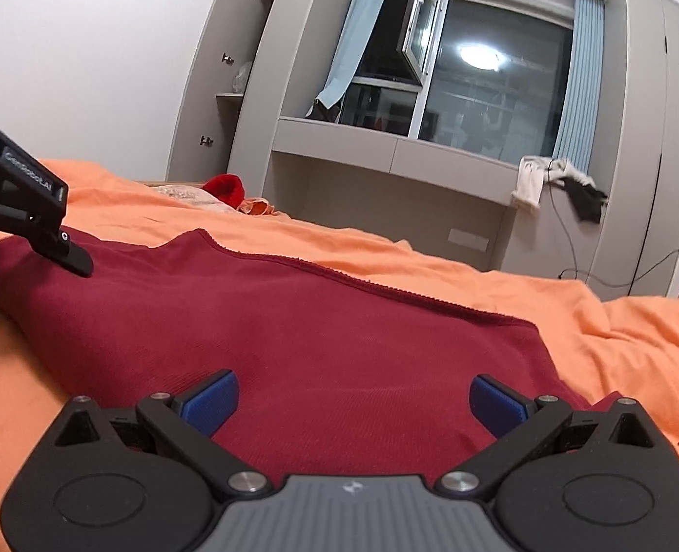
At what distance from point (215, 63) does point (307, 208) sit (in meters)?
1.201

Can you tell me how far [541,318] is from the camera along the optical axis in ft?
1.460

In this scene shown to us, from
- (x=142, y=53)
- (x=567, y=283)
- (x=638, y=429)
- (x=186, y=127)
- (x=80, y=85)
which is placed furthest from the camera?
(x=186, y=127)

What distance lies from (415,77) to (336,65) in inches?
20.99

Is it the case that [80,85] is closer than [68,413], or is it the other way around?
[68,413]

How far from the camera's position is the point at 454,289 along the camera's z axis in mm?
506

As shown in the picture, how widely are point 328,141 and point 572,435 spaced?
6.412 ft

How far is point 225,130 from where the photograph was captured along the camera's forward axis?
225.9 cm

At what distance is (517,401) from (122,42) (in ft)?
6.741

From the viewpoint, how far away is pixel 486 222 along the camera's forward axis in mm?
2169

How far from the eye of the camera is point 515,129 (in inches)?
90.43

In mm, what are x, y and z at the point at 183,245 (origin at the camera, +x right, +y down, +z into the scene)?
(-158, -32, 344)

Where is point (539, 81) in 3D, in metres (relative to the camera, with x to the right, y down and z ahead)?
(1.494, -1.502, 2.160)

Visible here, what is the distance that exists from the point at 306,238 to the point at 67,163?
57.9 centimetres

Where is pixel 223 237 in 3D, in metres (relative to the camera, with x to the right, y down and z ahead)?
(-0.169, -0.056, 0.509)

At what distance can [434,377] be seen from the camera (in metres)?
0.214

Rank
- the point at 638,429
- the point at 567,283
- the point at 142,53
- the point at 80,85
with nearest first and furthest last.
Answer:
the point at 638,429 → the point at 567,283 → the point at 80,85 → the point at 142,53

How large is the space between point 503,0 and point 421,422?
2.985 meters

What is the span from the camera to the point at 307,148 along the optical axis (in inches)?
75.08

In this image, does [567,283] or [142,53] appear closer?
[567,283]

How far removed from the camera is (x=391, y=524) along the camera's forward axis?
0.047 meters

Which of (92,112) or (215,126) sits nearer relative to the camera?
(92,112)

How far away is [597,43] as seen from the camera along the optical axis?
5.229 feet
